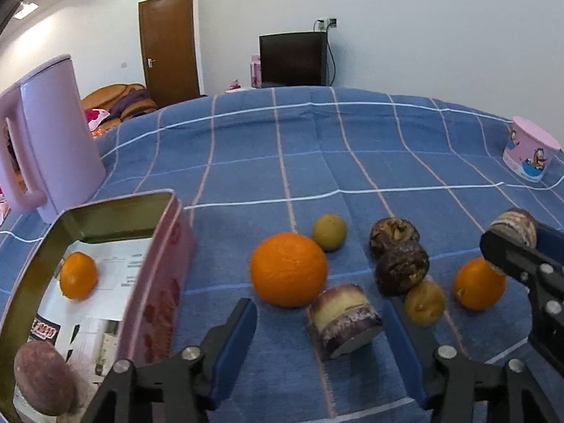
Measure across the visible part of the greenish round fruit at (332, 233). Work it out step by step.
True size ≈ 2.6 cm
Opposite edges: (317, 219), (343, 244)
Size in the image = √((343 - 317)² + (244 - 219)²) = 36 px
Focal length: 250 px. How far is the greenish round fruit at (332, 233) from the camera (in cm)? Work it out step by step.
Distance = focal length · true size / size in the image = 250 · 2.6 / 36 = 18.1 cm
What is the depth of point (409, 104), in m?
0.343
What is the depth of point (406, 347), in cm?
8.0
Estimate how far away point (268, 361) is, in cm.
12.6
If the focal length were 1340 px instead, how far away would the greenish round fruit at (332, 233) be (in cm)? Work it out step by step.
Distance = focal length · true size / size in the image = 1340 · 2.6 / 36 = 96.8 cm
